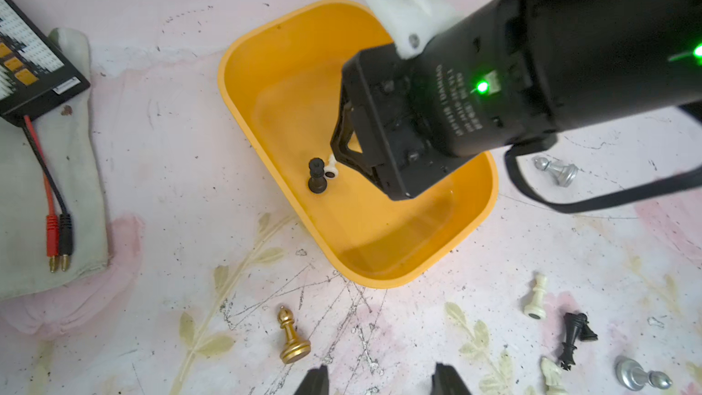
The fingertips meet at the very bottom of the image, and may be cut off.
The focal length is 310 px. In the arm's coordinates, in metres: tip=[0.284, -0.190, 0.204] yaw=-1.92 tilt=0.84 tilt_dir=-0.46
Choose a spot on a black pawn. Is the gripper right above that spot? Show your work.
Black pawn: pixel (315, 165)
Where the gripper would land: (355, 354)
Offset right in the picture ≈ -0.041 m
Offset up in the picture ≈ 0.142 m
Picture right, in the arm's axes = (cos(yaw), sin(yaw)) = (cos(-1.92), sin(-1.92)) = (-0.342, -0.940)
Picture up, in the arm's axes = (-sin(yaw), cos(yaw)) = (0.940, -0.342)
Move = offset right · picture right + offset up · picture up = -0.041 · (-0.342, -0.940) + 0.142 · (0.940, -0.342) = (0.148, -0.010) m
Target = tip + move = (0.284, -0.190) + (0.148, -0.010) = (0.432, -0.200) m
Distance to move = √(0.148² + (-0.010)²) = 0.148 m
Lined up (within 0.02 m)? 0.148 ≥ 0.02, so no
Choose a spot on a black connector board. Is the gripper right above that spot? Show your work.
Black connector board: pixel (35, 81)
Where the gripper would land: (355, 354)
Offset right in the picture ≈ -0.290 m
Offset up in the picture ≈ 0.209 m
Picture right, in the arm's axes = (cos(yaw), sin(yaw)) = (cos(-1.92), sin(-1.92)) = (-0.342, -0.940)
Picture up, in the arm's axes = (-sin(yaw), cos(yaw)) = (0.940, -0.342)
Move = offset right · picture right + offset up · picture up = -0.290 · (-0.342, -0.940) + 0.209 · (0.940, -0.342) = (0.296, 0.201) m
Target = tip + move = (0.284, -0.190) + (0.296, 0.201) = (0.580, 0.011) m
Distance to move = √(0.296² + 0.201²) = 0.358 m
Lined up (within 0.02 m)? 0.358 ≥ 0.02, so no
